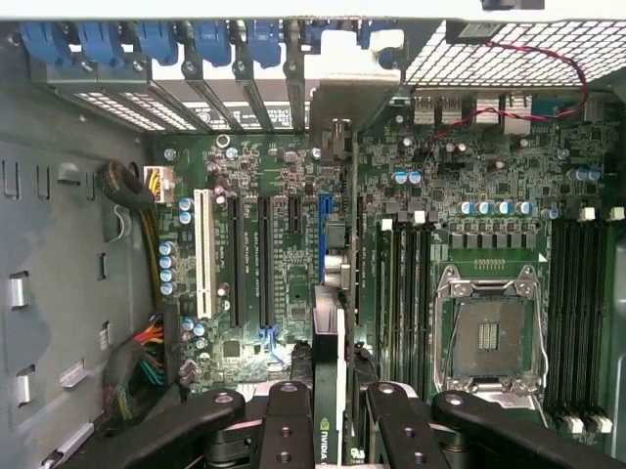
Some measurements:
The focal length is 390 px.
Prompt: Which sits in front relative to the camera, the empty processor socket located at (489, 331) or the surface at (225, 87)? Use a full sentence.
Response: Of the two, the empty processor socket located at (489, 331) and the surface at (225, 87), the one nearest the camera is the surface at (225, 87).

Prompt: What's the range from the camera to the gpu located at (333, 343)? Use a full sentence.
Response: The camera is separated from the gpu located at (333, 343) by 128 mm.

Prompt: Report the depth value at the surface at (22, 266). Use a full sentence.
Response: Relative to the camera, the surface at (22, 266) sits at a depth of 149 mm.

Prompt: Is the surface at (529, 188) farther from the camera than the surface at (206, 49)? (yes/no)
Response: Yes

